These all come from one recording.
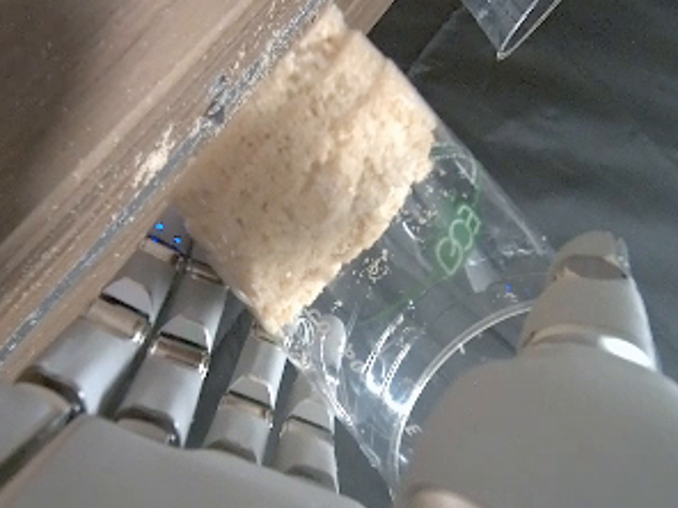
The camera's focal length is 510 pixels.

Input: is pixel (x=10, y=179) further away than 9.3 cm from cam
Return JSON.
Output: {"answer": true}
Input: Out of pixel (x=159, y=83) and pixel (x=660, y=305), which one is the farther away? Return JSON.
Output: {"answer": "pixel (x=660, y=305)"}
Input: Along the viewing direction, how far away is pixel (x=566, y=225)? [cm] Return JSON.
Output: {"answer_cm": 74.5}
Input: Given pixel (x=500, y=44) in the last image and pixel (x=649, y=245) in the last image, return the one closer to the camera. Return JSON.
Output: {"answer": "pixel (x=500, y=44) in the last image"}
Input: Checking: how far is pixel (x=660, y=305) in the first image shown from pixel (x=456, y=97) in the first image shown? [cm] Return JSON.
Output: {"answer_cm": 39.6}
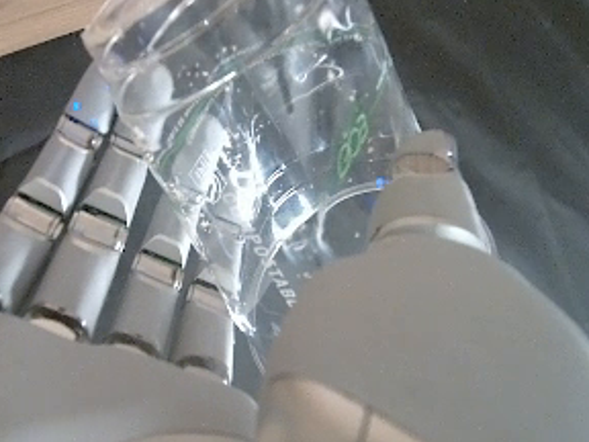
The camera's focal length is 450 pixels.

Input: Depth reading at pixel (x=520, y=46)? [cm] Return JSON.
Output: {"answer_cm": 82.3}
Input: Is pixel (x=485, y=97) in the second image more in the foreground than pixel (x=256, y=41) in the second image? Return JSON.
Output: {"answer": false}
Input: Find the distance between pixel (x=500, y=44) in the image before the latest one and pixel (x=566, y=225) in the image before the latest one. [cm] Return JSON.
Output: {"answer_cm": 39.4}
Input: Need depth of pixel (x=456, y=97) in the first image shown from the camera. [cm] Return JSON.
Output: {"answer_cm": 74.0}
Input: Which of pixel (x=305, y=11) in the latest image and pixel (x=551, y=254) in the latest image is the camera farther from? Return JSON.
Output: {"answer": "pixel (x=551, y=254) in the latest image"}
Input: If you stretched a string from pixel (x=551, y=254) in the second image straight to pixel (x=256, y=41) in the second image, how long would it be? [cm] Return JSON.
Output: {"answer_cm": 80.1}
